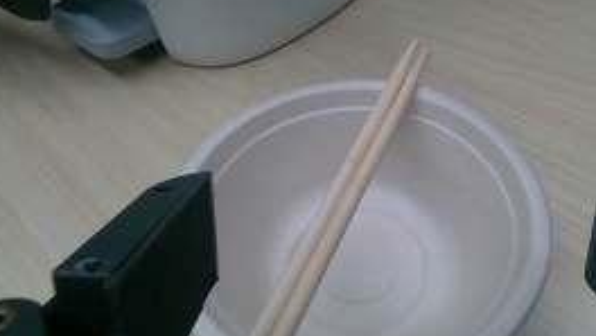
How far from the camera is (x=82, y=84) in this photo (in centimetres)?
30.5

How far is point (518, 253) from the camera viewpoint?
0.155 metres

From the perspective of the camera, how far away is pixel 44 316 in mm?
67

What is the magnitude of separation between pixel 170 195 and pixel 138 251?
18mm

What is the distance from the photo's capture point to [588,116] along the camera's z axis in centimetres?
24.3

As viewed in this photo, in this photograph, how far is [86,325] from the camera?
0.069m

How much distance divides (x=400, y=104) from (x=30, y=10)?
21.2 centimetres

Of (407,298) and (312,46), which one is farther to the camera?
(312,46)

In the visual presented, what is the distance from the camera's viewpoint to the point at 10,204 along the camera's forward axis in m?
0.248

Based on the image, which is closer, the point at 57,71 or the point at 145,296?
the point at 145,296

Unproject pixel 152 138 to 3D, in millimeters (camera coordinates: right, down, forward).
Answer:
(-75, -15, 267)

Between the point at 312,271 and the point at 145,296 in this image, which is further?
the point at 312,271

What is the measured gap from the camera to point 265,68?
0.298 meters

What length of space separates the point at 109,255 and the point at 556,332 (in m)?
0.167

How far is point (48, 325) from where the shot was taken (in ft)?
0.219

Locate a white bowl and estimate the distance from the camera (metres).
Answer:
(441,231), 0.203 metres

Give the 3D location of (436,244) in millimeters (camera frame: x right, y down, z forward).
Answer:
(59, 32, 202)

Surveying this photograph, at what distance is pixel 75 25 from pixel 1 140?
0.245 ft
